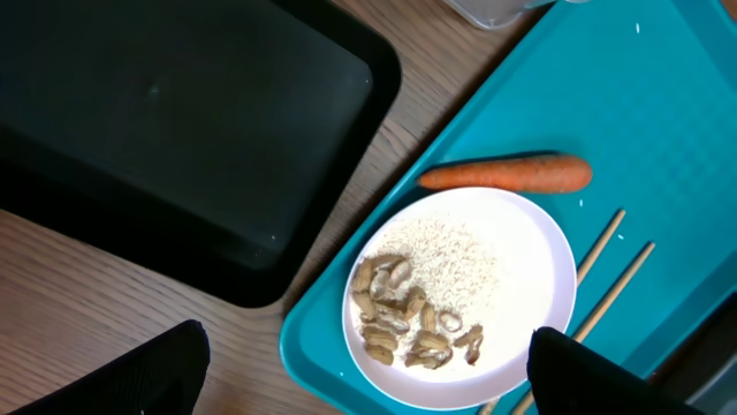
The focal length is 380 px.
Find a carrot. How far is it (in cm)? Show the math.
Position in the image: (541, 173)
Edge pixels: (423, 174), (591, 174)
Span in pixels = 591 − 423 = 168 px
True span ≈ 12.2 cm
Depth = focal length × true span / span in pixels = 380 × 12.2 / 168 = 27.6 cm
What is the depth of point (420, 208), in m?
0.269
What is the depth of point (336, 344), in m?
0.299
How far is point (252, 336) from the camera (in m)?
0.288
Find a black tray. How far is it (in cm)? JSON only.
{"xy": [192, 110], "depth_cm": 24.0}
